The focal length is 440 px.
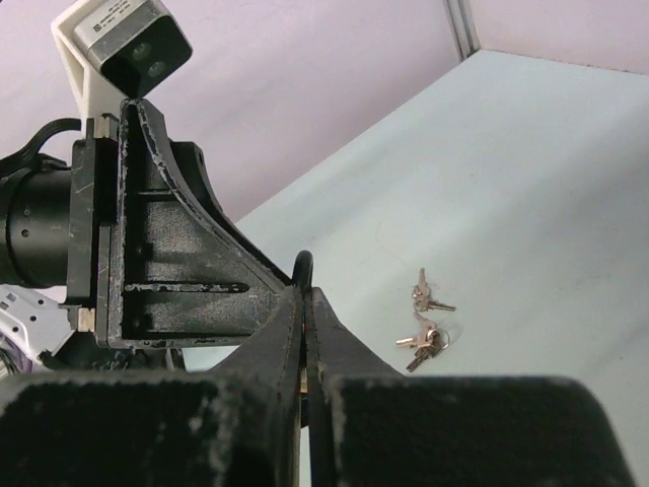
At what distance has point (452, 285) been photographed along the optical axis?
474 mm

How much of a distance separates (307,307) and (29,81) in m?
0.678

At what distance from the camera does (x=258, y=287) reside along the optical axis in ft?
0.592

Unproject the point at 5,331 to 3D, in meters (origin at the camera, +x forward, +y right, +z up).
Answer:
(0.421, -0.322, -0.088)

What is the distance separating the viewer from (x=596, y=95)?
580 mm

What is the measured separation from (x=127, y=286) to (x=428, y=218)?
45.1 centimetres

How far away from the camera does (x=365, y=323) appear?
0.490 m

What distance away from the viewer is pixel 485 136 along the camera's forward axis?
624 millimetres

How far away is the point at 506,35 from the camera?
74.0 cm

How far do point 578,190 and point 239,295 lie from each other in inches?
17.62

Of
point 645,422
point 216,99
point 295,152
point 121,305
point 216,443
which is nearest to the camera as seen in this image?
point 216,443

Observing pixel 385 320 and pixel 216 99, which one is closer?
pixel 385 320

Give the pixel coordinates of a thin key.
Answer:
(304, 272)

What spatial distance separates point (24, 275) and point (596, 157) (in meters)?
0.560

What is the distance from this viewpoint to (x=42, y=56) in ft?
1.931

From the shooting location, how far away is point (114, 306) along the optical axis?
0.163 metres

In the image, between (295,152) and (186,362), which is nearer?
(186,362)

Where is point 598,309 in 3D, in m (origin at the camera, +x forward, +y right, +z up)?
(0.389, 0.240, -0.058)
